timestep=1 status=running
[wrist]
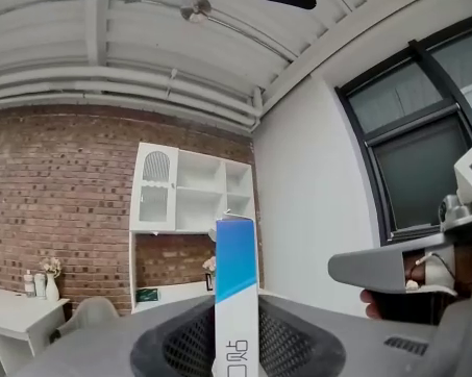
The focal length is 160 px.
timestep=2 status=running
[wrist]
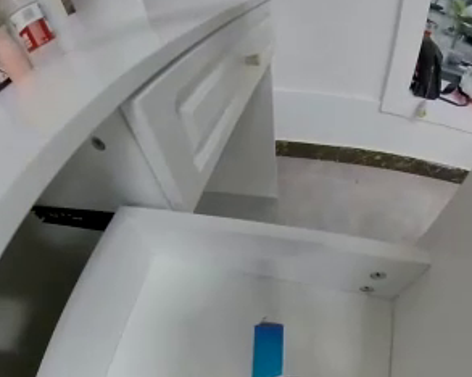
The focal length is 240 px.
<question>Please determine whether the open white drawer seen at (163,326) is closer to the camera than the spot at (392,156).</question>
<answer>yes</answer>
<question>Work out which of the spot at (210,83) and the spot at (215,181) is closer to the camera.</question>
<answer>the spot at (210,83)</answer>
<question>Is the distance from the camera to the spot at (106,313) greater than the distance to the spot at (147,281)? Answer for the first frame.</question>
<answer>no</answer>
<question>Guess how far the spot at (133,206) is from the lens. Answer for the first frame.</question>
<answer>around 0.938 metres</answer>
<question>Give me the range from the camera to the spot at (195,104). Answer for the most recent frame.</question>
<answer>around 0.273 metres</answer>
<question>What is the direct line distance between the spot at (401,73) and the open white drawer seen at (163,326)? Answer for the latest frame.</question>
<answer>around 1.119 metres</answer>
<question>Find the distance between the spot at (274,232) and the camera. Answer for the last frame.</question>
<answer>around 0.197 metres</answer>
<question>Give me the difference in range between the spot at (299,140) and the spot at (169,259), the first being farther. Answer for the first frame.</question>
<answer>around 0.295 metres</answer>
